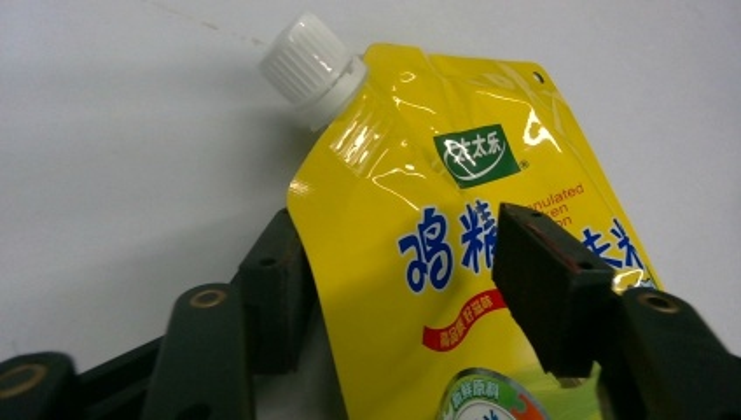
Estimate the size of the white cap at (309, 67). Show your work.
Actual size ≈ 2.4 cm
Edges: (278, 36), (345, 103)
Apparent size = sqrt((345 - 278)^2 + (103 - 36)^2) = 95 px
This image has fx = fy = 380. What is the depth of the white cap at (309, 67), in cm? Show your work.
Distance from the camera = focal length * actual size / apparent size = 380 * 2.4 / 95 = 9.6 cm
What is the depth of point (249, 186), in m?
0.11
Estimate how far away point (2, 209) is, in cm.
8.2
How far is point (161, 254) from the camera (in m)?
0.09
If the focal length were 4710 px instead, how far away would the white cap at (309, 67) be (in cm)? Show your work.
Distance from the camera = focal length * actual size / apparent size = 4710 * 2.4 / 95 = 119.0 cm
